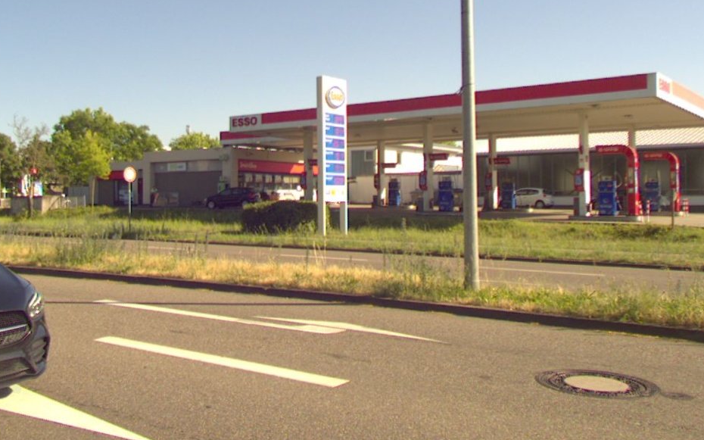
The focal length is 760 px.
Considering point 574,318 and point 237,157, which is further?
point 237,157

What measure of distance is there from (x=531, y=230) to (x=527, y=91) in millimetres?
6873

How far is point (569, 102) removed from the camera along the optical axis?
3436 cm

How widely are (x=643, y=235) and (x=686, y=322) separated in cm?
2213

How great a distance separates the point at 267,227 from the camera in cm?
3229

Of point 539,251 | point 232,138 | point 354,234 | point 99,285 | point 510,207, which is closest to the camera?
point 99,285

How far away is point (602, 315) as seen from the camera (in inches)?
339

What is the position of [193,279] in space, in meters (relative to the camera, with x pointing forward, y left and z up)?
(11.62, 2.48, -0.90)

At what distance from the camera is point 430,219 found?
35483 mm

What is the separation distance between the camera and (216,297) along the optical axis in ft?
34.4

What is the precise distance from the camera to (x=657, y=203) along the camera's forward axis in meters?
44.3

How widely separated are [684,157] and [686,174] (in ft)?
3.56

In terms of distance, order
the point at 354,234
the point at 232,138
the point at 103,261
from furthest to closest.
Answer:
the point at 232,138, the point at 354,234, the point at 103,261

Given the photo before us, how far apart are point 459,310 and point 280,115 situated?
114ft

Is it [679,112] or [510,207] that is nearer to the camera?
[679,112]

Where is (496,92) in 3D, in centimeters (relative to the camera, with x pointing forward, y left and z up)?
(3606, -650, 573)

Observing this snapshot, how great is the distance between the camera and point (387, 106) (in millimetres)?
39063

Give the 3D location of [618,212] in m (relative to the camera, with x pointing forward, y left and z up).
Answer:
(37.00, -11.95, 0.38)

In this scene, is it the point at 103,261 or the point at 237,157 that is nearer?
the point at 103,261

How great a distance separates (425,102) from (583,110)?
7169 mm

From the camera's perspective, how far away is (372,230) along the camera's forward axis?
35158 millimetres

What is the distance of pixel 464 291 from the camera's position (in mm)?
9773

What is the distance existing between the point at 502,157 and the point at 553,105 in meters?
26.0
